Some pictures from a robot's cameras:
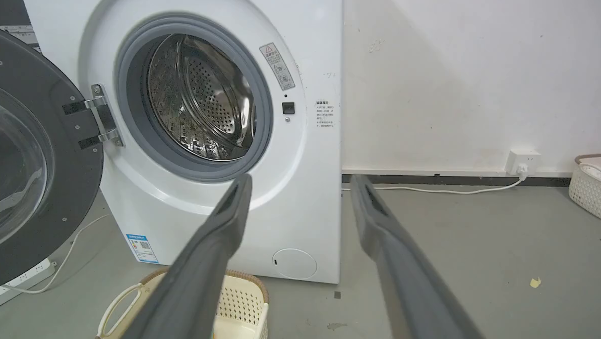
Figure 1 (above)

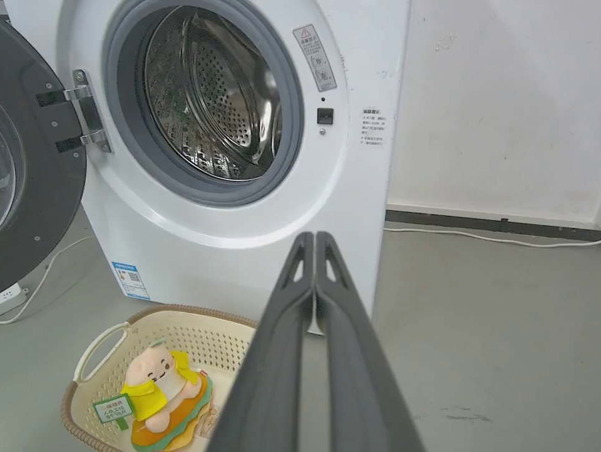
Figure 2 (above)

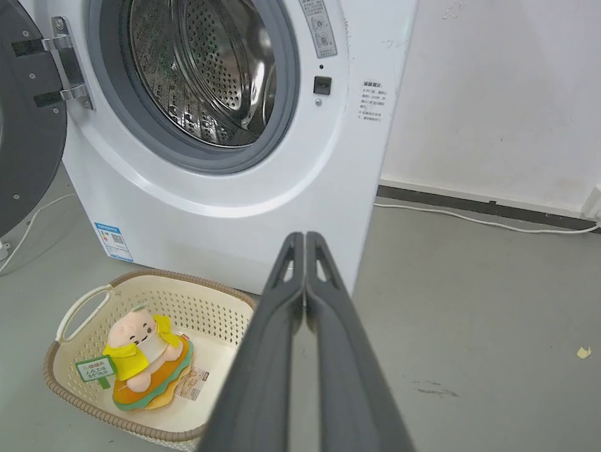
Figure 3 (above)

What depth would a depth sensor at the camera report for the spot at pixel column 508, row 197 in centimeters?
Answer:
94.0 cm
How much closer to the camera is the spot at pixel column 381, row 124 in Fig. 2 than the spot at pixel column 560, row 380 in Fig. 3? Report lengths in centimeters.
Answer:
19.2 cm
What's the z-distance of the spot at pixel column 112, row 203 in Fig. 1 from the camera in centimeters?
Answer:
62.4 cm
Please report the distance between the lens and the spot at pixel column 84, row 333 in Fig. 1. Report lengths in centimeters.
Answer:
57.2 cm
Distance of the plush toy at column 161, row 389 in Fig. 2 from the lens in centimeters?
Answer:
47.3 cm
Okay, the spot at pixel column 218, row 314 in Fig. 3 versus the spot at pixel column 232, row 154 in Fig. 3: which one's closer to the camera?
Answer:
the spot at pixel column 232, row 154 in Fig. 3
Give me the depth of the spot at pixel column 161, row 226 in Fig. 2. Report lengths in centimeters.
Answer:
60.4 cm
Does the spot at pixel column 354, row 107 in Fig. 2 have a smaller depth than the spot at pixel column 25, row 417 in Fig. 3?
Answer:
yes
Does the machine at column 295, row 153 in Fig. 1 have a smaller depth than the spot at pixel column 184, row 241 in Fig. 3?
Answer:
yes
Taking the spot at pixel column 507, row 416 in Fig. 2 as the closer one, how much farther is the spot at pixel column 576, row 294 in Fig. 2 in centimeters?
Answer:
21.8 cm
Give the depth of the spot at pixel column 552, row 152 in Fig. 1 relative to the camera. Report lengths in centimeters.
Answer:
89.8 cm
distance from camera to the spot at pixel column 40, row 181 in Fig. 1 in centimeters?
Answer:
43.5 cm
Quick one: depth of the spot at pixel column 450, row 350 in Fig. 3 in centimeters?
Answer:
63.1 cm
